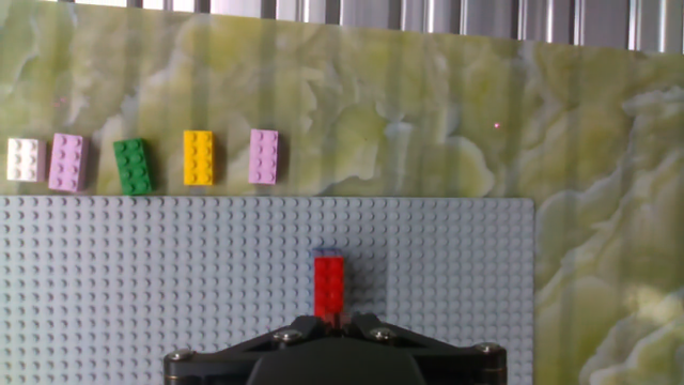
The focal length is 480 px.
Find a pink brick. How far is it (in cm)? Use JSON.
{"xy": [70, 144], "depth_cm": 27.7}
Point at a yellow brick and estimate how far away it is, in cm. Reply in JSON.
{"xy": [198, 139], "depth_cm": 28.3}
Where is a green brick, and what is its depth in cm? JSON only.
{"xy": [129, 149], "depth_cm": 28.0}
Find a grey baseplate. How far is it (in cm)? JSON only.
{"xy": [141, 277], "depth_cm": 28.9}
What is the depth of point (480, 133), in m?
0.309
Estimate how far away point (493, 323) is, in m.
0.309
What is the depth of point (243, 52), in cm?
29.5
